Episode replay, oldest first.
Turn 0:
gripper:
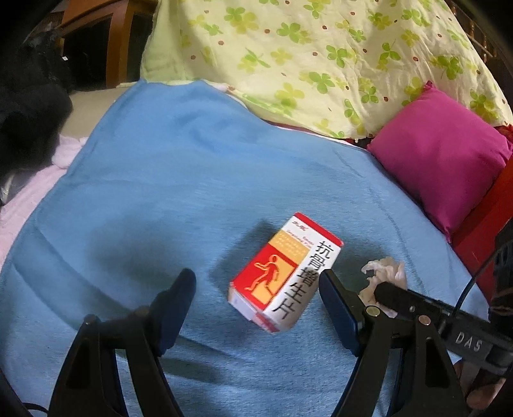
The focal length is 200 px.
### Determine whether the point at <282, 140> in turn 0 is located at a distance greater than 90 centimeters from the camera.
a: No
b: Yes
a

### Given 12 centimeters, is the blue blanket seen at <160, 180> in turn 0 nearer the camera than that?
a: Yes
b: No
b

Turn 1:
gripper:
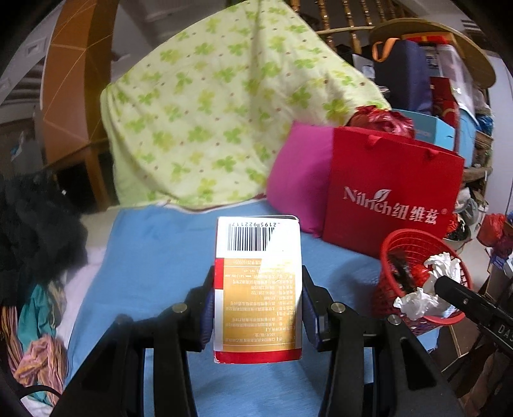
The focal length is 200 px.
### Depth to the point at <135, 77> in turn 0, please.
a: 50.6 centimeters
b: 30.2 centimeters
a

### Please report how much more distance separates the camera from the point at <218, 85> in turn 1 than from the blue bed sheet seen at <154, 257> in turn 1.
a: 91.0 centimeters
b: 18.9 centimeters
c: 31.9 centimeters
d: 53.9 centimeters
c

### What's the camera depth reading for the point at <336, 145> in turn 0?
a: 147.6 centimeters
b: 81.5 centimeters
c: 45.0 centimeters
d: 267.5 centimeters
c

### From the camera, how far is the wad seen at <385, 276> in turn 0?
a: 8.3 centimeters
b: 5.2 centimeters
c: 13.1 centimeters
c

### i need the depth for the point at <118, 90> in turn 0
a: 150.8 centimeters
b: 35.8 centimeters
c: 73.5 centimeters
b

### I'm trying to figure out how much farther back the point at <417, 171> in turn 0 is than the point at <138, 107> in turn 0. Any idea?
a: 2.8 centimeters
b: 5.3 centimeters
b

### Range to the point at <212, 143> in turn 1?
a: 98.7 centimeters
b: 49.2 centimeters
a

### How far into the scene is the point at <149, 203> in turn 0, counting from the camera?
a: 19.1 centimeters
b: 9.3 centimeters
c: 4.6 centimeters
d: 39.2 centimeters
a

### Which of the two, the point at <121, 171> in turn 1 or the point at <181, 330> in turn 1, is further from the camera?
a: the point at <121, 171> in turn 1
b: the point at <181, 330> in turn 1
a

